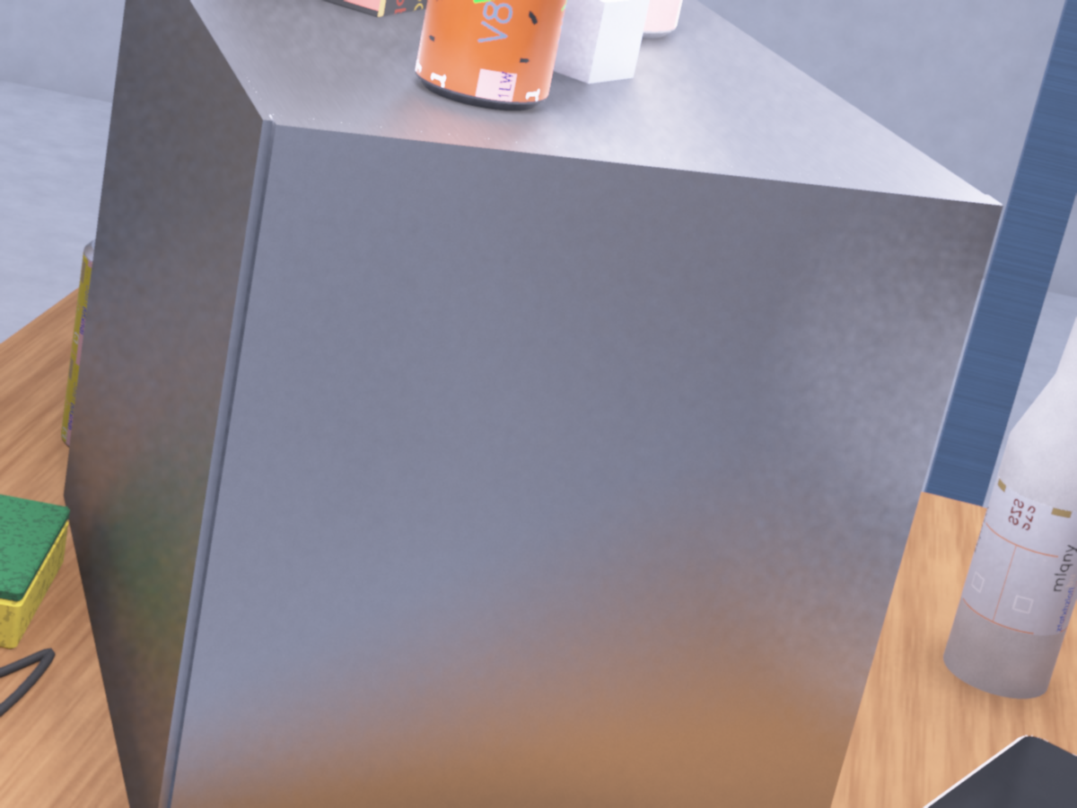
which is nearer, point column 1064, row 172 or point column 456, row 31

point column 456, row 31

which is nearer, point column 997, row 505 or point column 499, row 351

point column 499, row 351

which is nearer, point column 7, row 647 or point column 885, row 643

point column 7, row 647

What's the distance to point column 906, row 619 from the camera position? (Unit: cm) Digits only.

123.6

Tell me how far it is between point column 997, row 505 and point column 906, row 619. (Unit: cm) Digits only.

11.7

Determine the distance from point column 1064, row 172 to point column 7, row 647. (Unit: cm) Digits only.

222.8

